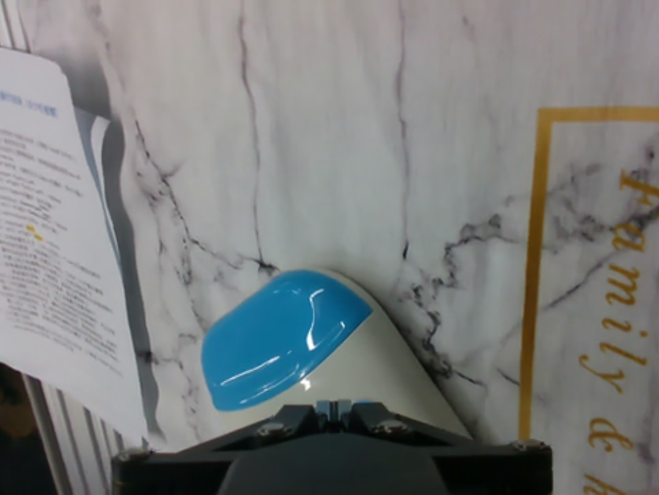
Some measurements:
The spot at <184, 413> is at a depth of 18.6 inches.
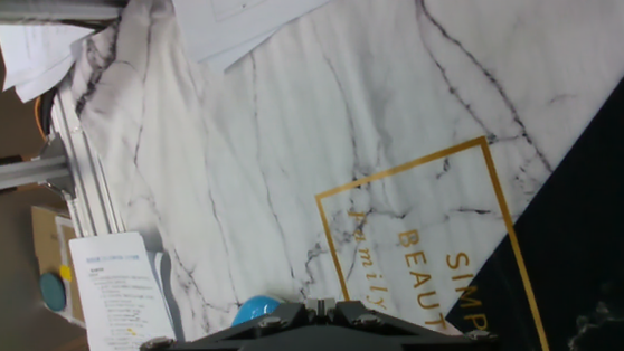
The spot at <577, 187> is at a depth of 13.3 inches.
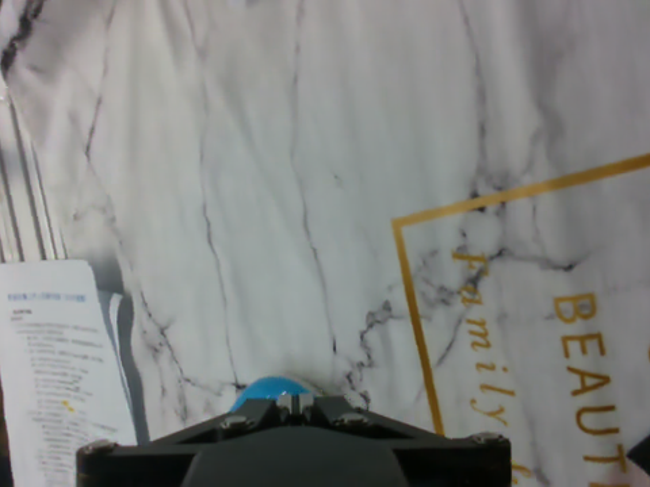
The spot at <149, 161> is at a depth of 17.7 inches.
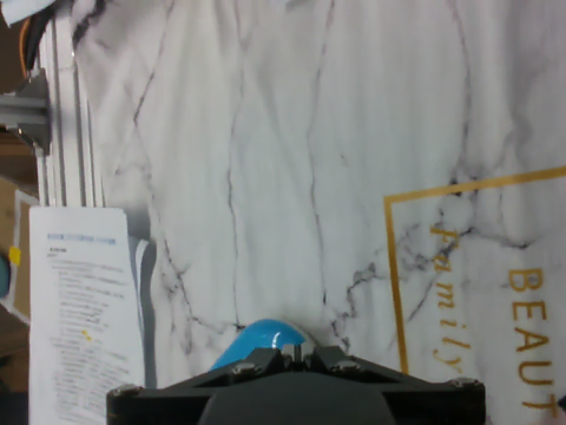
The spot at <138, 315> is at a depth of 21.0 inches.
